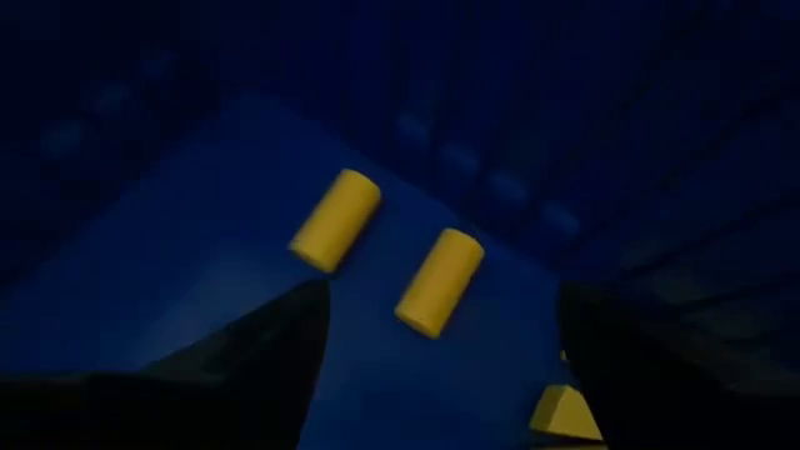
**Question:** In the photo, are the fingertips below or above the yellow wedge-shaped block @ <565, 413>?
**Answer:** The fingertips appear above the yellow wedge-shaped block @ <565, 413> in the photo.

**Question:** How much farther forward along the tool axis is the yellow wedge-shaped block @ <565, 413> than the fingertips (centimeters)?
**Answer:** 6.5 centimeters or so.

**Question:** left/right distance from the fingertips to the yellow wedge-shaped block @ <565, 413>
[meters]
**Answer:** 0.073 meters to the right, roughly.

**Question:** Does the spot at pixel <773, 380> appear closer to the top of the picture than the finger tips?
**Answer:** No.

